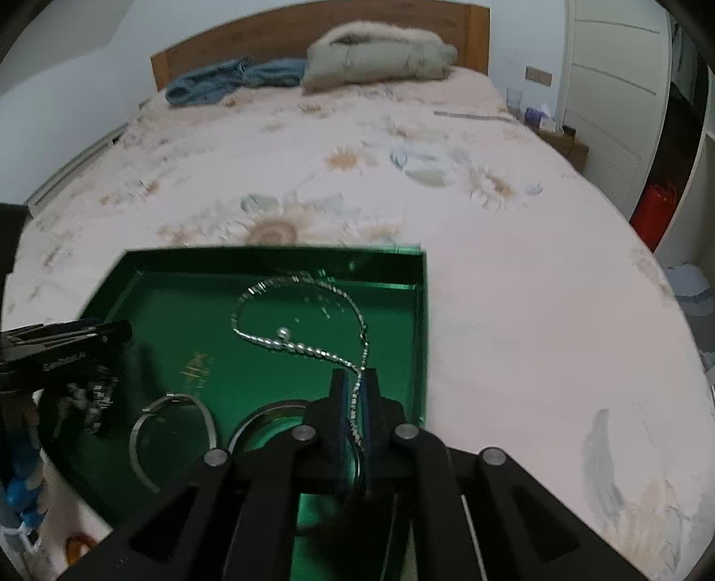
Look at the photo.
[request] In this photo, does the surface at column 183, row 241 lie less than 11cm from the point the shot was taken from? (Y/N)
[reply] N
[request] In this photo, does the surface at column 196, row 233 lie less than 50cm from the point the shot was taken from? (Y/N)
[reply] Y
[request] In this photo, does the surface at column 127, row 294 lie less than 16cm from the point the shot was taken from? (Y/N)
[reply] N
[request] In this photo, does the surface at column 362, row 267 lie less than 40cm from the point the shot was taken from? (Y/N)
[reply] Y
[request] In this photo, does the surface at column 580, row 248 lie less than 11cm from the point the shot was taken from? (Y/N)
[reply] N
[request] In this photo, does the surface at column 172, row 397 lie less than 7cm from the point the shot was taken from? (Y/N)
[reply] N
